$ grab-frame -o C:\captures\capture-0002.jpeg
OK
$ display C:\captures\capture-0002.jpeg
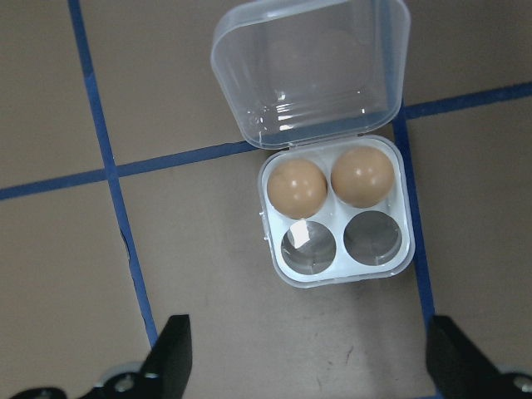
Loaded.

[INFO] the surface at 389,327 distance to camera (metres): 0.313
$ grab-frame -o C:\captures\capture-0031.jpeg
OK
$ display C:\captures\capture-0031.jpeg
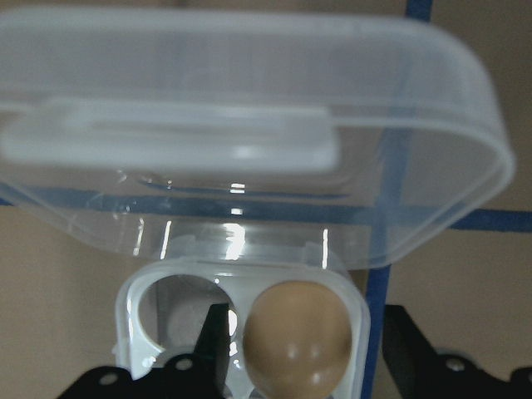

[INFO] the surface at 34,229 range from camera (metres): 0.181
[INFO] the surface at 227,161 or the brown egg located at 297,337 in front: brown egg located at 297,337
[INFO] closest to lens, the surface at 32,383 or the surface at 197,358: surface at 197,358
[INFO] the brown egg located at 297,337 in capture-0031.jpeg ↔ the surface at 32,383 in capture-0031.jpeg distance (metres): 0.167
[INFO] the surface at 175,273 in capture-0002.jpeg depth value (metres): 0.332
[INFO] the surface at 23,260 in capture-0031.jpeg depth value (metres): 0.186
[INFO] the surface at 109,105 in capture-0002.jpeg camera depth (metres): 0.318
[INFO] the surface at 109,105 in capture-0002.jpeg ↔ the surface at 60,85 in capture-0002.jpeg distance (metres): 0.046
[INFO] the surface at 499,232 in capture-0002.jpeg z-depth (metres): 0.290
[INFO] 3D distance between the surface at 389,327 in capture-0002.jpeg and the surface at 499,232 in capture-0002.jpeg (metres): 0.112
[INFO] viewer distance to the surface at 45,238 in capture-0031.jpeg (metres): 0.182
